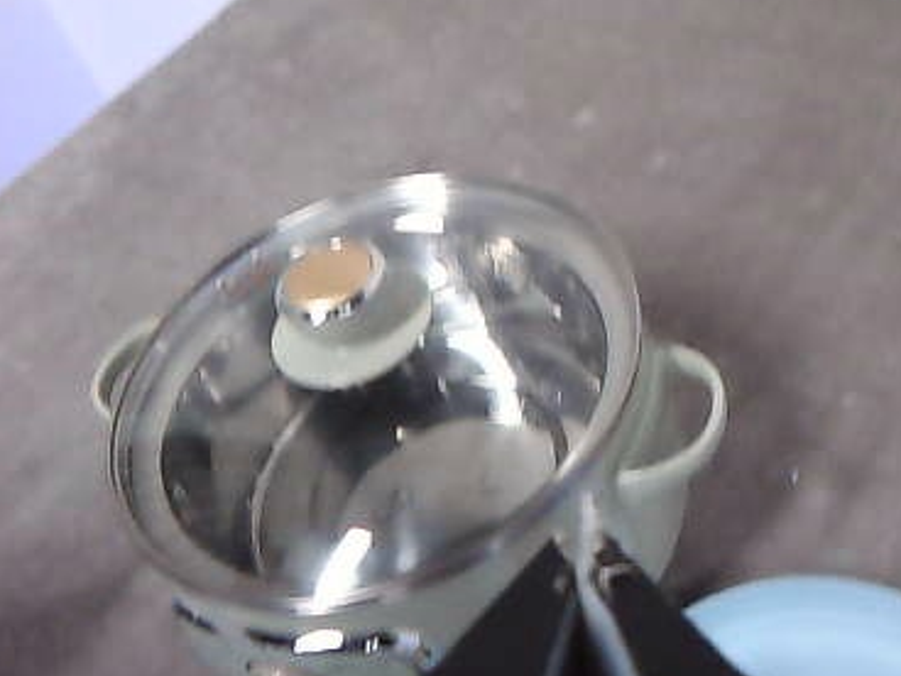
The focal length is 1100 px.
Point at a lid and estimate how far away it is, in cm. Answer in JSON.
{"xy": [295, 415], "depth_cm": 56.3}
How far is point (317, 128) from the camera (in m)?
0.861
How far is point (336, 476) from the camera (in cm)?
58.2
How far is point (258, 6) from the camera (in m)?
1.015
